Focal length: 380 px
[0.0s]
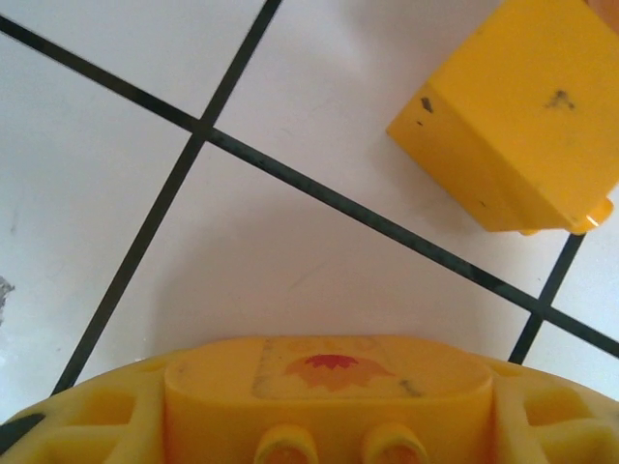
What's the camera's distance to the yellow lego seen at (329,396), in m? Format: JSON {"result_m": 0.062}
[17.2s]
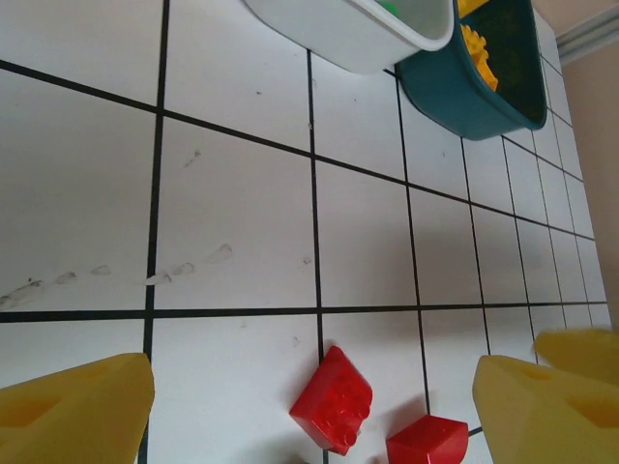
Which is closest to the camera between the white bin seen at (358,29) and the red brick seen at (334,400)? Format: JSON {"result": "red brick"}
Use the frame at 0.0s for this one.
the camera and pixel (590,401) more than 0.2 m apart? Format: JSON {"result": false}
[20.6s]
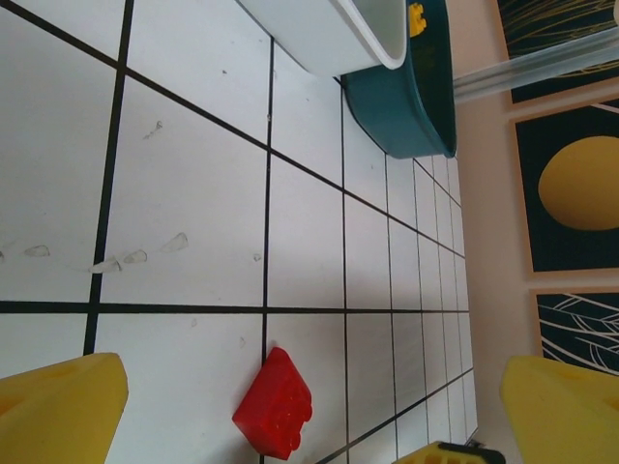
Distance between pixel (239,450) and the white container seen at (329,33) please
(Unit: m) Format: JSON {"result_m": 0.244}
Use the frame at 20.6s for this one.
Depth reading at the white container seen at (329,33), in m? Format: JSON {"result_m": 0.237}
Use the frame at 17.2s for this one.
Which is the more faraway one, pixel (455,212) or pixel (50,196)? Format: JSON {"result": "pixel (455,212)"}
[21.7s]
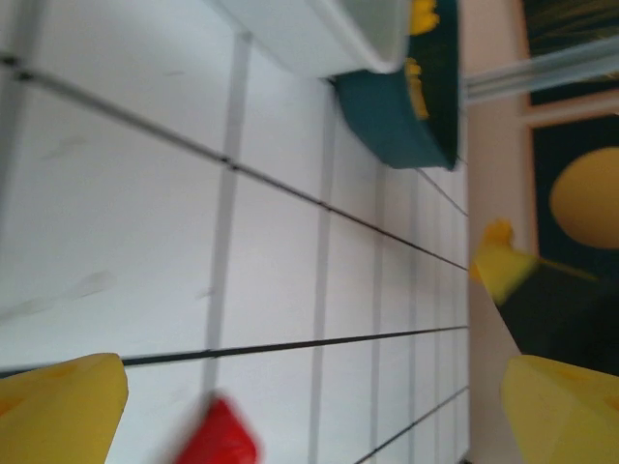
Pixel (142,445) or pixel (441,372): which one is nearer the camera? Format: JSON {"result": "pixel (142,445)"}
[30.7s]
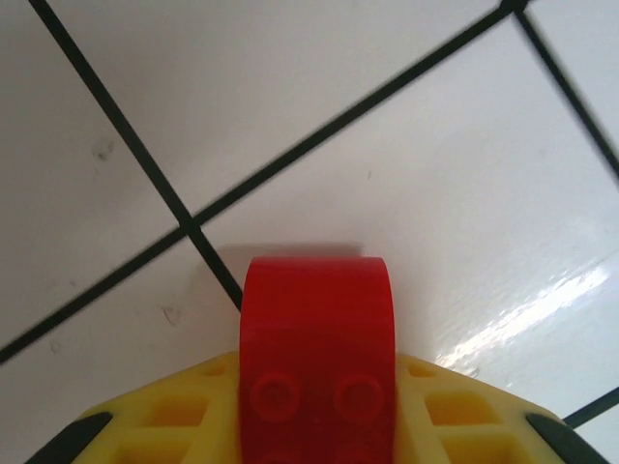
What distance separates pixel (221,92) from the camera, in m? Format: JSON {"result_m": 0.100}
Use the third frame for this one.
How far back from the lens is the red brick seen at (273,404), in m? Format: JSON {"result_m": 0.193}
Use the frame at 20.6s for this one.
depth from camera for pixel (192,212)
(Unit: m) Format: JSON {"result_m": 0.186}
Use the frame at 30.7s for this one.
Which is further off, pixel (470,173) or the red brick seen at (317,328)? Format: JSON {"result": "pixel (470,173)"}
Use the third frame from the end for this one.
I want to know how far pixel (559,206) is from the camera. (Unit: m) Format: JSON {"result_m": 0.709}
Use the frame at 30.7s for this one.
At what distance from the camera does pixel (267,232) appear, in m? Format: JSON {"result_m": 0.102}
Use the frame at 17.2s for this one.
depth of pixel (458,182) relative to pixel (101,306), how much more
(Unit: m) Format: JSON {"result_m": 0.210}
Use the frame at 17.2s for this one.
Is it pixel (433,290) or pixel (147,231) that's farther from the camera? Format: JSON {"result": "pixel (433,290)"}
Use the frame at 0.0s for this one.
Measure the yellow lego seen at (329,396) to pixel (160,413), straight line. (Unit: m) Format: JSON {"result_m": 0.030}
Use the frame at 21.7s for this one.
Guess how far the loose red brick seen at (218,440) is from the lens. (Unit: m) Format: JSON {"result_m": 0.173}
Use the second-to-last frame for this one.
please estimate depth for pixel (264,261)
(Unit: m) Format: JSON {"result_m": 0.228}
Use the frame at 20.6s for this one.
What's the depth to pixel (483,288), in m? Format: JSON {"result_m": 0.744}
